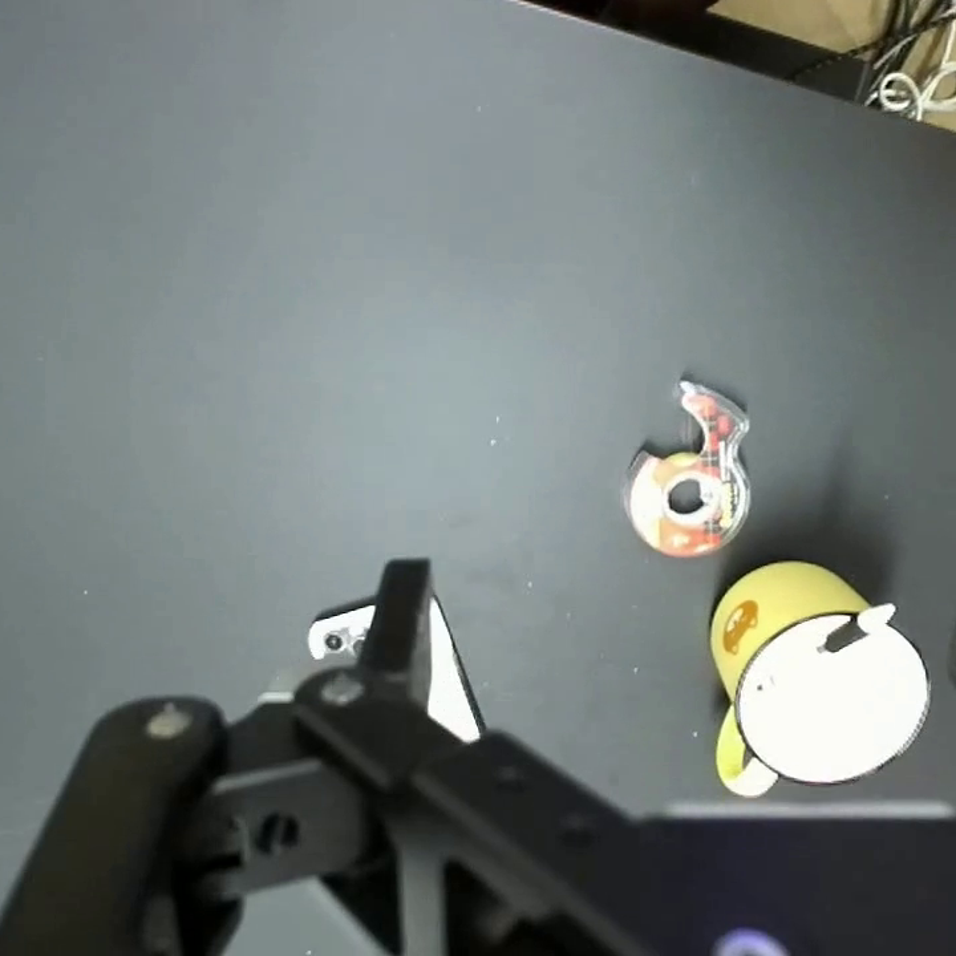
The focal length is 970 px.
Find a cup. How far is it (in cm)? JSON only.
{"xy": [822, 668], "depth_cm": 47.4}
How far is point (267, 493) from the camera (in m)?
0.528
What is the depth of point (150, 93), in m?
0.468
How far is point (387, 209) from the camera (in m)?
0.488
